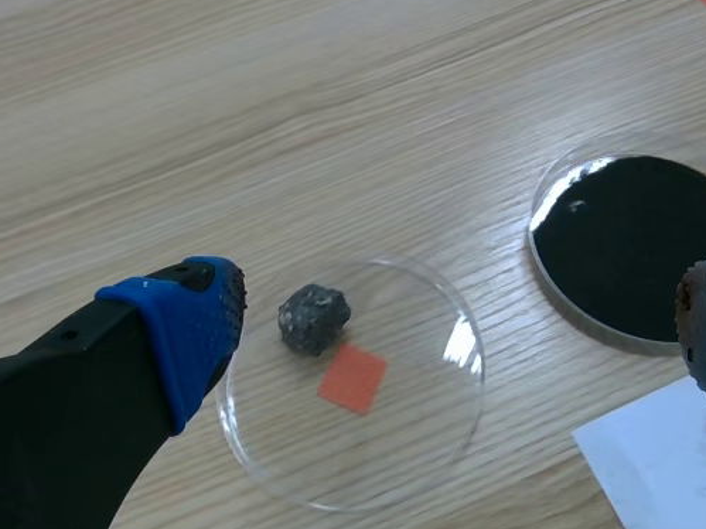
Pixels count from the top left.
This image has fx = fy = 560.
[request] The small grey mineral located at (311, 317): how wide? Roughly is fine.
[reply] 26 mm.
